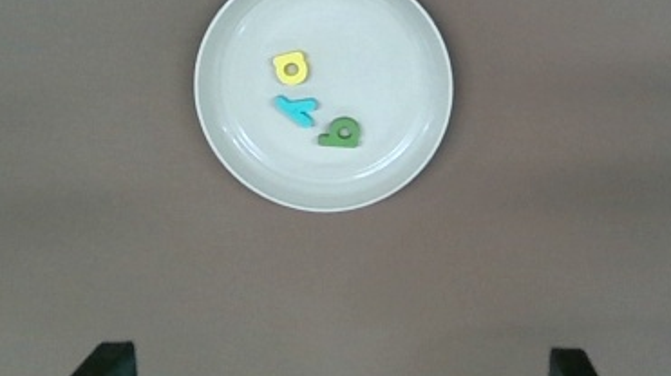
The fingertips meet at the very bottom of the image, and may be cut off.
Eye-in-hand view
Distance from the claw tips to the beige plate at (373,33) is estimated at 40 cm.
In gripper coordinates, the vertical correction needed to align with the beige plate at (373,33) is 7 cm up.
